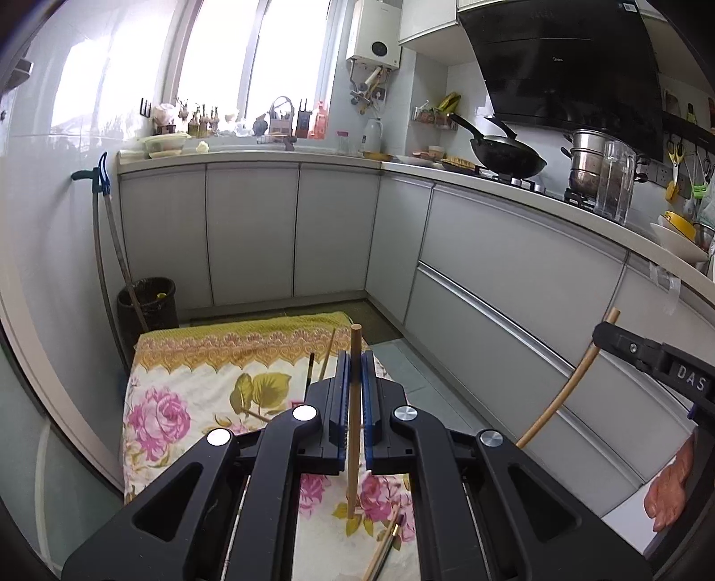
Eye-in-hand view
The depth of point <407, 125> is 141.6 cm.
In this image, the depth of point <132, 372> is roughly 46.6 cm.
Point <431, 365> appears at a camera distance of 114.7 cm.
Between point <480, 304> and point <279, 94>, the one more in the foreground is point <480, 304>.
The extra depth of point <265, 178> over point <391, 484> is 65.9 cm.
